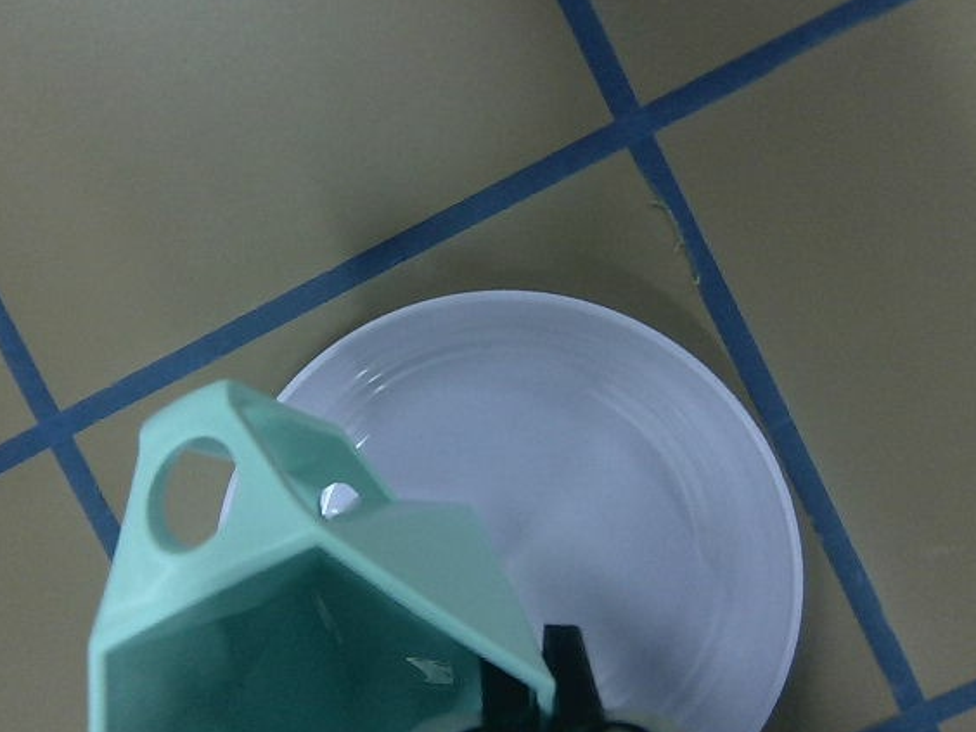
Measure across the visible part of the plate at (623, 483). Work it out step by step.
Actual size ≈ 17.4 cm
Edge pixels: (411, 307), (790, 664)
Size in pixels = √((790 - 411)² + (664 - 307)²) = 521 px
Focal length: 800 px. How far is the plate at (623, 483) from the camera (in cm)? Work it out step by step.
Distance from the camera = focal length × actual size / size in pixels = 800 × 17.4 / 521 = 26.7 cm
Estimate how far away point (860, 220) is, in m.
0.28
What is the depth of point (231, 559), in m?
0.14
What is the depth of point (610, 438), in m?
0.29
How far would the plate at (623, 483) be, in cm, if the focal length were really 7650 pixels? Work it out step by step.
Distance from the camera = focal length × actual size / size in pixels = 7650 × 17.4 / 521 = 255.5 cm
